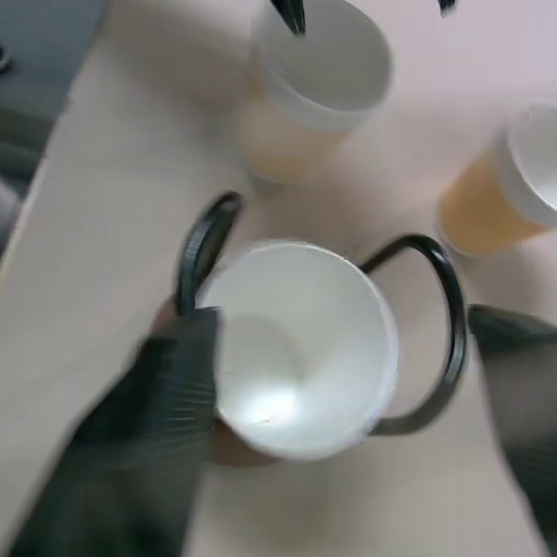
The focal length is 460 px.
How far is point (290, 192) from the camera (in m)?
0.285
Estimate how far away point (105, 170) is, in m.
0.251
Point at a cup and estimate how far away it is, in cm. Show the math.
Location: (508, 208)
Edges: (503, 132), (536, 235)
Size in pixels = sqrt((536 - 503)**2 + (235 - 132)**2) = 108 px
Physical size ~ 6.4 cm
Depth = focal length * physical size / size in pixels = 460 * 6.4 / 108 = 27.3 cm
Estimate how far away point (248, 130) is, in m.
0.255
